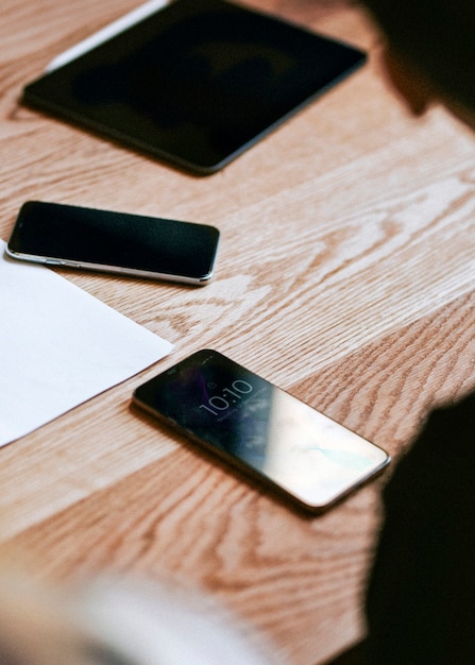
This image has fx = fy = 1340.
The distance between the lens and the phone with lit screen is 755 mm.
